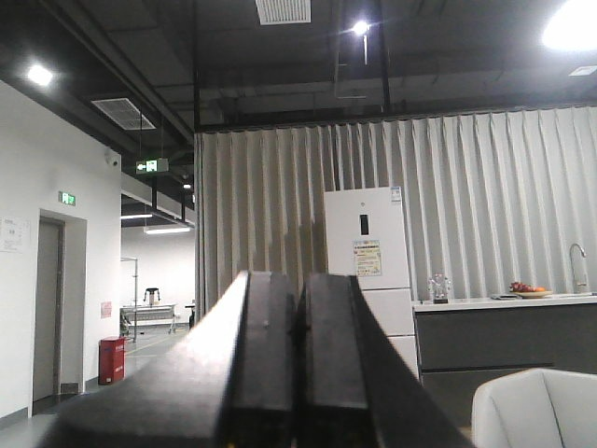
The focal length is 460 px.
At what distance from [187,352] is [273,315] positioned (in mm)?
22

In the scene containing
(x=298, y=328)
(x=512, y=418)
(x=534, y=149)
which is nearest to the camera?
(x=298, y=328)

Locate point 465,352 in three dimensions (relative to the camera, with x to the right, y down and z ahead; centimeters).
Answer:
(124.8, 112.2, 346.8)

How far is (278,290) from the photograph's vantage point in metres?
0.106

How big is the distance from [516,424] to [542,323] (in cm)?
274.5

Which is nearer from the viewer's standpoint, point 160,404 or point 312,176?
point 160,404

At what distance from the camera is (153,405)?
0.226 ft

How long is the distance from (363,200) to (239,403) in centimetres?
355.9

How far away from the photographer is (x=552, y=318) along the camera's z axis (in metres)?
3.470

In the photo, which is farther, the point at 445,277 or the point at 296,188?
the point at 296,188

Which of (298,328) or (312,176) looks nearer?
(298,328)

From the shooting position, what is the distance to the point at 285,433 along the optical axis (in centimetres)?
7.4

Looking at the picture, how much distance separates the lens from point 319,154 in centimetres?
439.4

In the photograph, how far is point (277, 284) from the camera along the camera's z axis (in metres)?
0.109

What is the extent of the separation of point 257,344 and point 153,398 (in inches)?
0.89

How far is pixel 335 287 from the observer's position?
0.351ft

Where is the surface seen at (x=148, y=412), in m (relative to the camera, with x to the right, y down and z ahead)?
(-0.022, 0.031, 0.068)

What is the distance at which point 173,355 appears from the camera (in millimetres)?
80

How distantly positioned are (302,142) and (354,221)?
1.211 meters

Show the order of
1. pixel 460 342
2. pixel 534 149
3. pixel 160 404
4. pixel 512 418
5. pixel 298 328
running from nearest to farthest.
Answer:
pixel 160 404, pixel 298 328, pixel 512 418, pixel 460 342, pixel 534 149

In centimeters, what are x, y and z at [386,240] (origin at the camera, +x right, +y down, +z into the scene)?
(67.3, 28.6, 352.5)

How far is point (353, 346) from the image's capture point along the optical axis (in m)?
0.087
